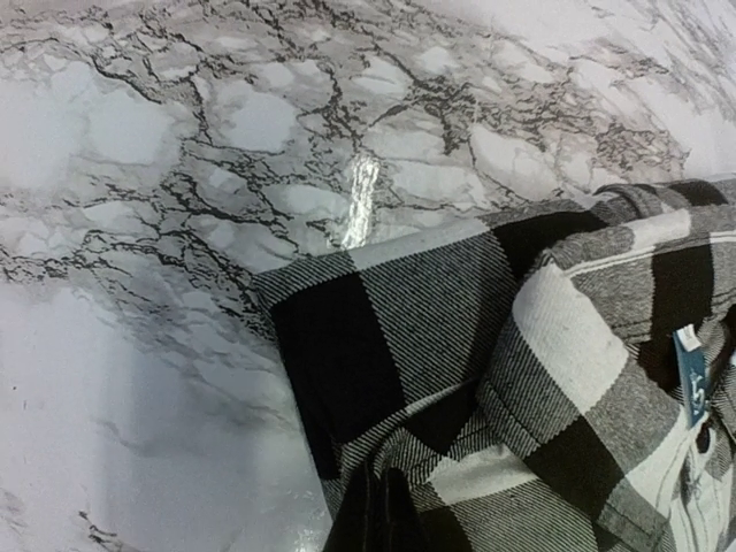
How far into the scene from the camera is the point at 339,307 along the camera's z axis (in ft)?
0.329

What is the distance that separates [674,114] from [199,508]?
0.959ft

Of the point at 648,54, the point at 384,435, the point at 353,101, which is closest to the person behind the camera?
the point at 384,435

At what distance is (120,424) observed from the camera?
0.318 feet

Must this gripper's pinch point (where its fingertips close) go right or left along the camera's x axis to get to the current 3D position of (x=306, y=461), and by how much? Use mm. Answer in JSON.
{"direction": "left", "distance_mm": 22}

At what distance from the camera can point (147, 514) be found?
3.81 inches

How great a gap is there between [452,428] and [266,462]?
58 mm

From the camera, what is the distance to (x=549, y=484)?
3.49 inches

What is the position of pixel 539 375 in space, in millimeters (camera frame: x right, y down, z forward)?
(39, 22, 85)

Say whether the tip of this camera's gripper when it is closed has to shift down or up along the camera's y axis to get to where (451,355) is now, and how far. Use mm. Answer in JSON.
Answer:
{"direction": "up", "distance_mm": 34}

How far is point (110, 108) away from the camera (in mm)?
99

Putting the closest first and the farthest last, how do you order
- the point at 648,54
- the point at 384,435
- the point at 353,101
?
the point at 384,435
the point at 353,101
the point at 648,54

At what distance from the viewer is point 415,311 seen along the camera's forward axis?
3.93 inches

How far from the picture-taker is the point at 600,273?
0.091 m

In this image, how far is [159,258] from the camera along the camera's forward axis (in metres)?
0.102

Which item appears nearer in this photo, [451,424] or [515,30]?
[451,424]

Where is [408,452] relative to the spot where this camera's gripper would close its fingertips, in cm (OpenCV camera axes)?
(0.8, -0.9, 0.1)

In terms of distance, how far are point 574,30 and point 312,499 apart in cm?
23.1

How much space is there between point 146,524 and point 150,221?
0.099 meters

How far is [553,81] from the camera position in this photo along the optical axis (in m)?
0.140

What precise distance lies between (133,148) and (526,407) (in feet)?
0.442

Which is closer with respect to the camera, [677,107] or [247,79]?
[247,79]

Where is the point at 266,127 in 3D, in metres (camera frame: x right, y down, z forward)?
(-0.034, -0.049, 0.111)

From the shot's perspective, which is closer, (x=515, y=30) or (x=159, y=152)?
(x=159, y=152)

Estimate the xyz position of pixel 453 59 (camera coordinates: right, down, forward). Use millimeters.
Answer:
(30, -85, 128)

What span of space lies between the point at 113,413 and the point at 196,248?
2.30 inches

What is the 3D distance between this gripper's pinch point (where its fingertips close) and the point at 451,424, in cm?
2.5
